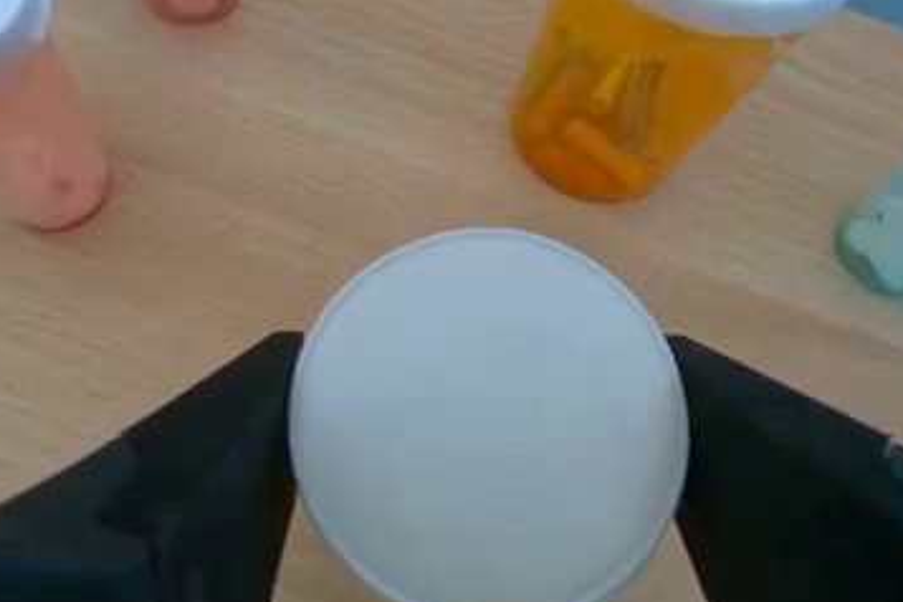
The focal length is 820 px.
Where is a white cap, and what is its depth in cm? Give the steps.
Pixel: (491, 398)
Endpoints: (292, 430), (686, 430)
Size in pixels = 686 − 292 = 394 px
Actual size ≈ 4.4 cm
Depth = focal length × actual size ÷ size in pixels = 820 × 4.4 ÷ 394 = 9.2 cm
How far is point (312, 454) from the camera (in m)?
0.089
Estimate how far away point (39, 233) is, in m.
0.164
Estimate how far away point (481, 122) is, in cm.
18.4
